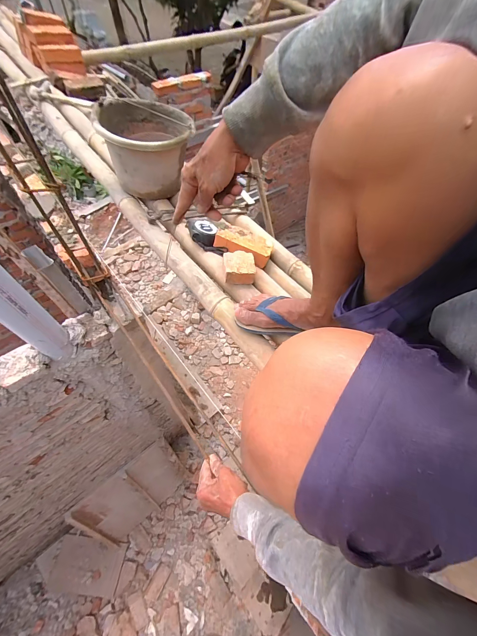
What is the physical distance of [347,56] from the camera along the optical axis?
26.3 cm

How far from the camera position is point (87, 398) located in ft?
3.054

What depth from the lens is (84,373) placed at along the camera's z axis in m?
0.820

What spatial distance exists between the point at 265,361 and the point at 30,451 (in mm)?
957

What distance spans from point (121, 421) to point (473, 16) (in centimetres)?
154.8

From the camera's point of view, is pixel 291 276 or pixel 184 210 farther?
pixel 291 276

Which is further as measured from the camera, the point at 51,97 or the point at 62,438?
the point at 51,97

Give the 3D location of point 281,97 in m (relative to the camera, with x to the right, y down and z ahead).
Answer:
(0.050, -0.257, 0.303)

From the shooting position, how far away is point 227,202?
422mm

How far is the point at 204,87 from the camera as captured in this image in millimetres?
1998

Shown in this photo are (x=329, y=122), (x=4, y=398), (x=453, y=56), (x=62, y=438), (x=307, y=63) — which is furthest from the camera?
(x=62, y=438)

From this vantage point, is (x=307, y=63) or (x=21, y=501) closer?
(x=307, y=63)

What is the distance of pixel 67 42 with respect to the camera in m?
1.306

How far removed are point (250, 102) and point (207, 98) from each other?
2.330 m

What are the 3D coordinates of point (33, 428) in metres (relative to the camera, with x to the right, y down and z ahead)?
(-0.666, 0.359, 0.843)

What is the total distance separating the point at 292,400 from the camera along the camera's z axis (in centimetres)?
13.2

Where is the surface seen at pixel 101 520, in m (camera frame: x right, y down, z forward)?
(-1.095, 1.613, 2.070)

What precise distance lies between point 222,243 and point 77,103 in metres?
1.074

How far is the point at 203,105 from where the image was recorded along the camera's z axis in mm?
2106

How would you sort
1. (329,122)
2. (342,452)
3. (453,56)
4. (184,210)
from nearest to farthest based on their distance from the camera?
(342,452)
(453,56)
(329,122)
(184,210)

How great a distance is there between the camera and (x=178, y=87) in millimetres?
1937

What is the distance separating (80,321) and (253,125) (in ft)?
2.228

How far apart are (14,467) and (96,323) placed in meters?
0.693
